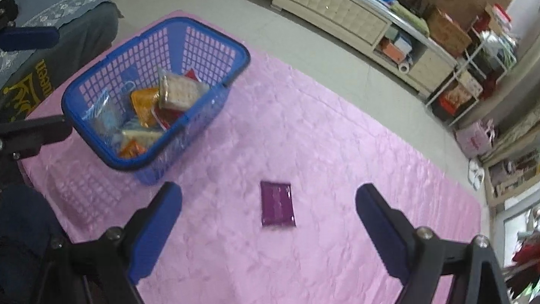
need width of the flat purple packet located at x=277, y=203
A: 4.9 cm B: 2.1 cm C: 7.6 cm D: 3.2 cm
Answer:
A
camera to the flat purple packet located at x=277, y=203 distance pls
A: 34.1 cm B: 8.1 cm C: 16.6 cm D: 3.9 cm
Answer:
A
